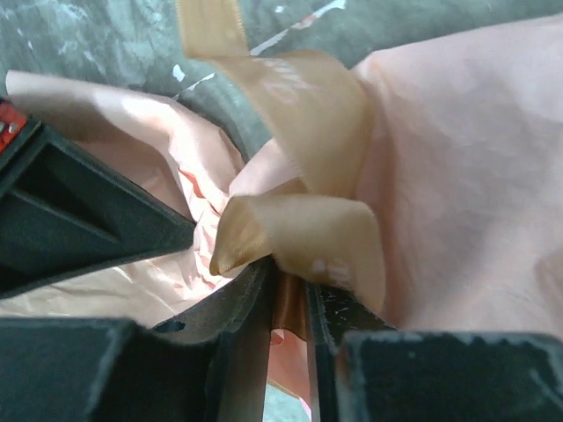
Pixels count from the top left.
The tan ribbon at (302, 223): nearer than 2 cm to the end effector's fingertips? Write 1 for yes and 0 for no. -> 0
